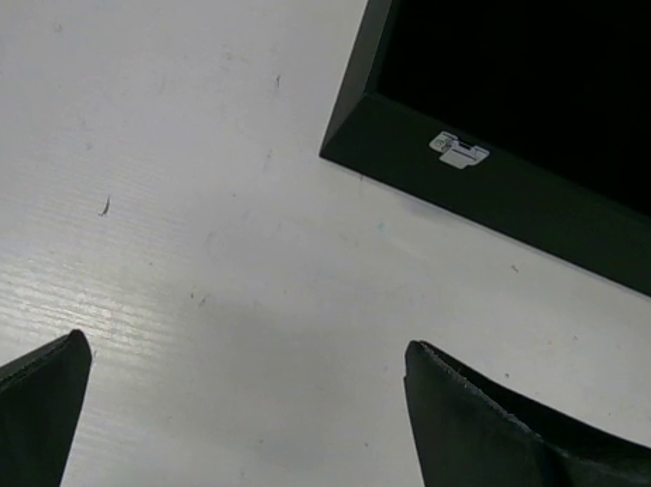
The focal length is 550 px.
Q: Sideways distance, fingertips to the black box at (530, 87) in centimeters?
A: Right by 18 cm
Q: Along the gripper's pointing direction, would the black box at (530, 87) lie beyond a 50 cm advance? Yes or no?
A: No
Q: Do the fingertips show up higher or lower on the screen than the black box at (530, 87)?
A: Lower
